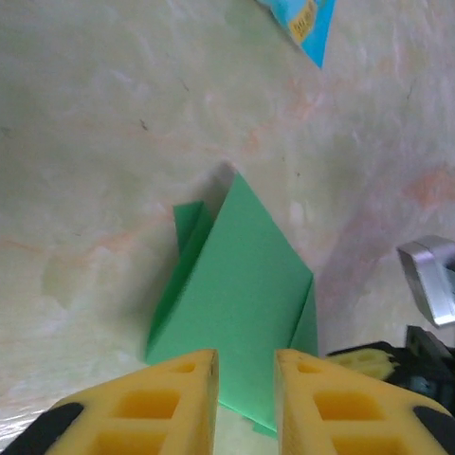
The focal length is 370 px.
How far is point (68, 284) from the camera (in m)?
0.14
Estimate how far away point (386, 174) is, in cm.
31.4
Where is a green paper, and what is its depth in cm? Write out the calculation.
Pixel: (243, 303)
Edge pixels: (221, 402), (262, 204)
Apparent size = sqrt((262 - 221)**2 + (402 - 204)**2) = 202 px
Actual size ~ 10.3 cm
Depth = focal length * actual size / apparent size = 370 * 10.3 / 202 = 18.9 cm
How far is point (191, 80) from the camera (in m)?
0.18
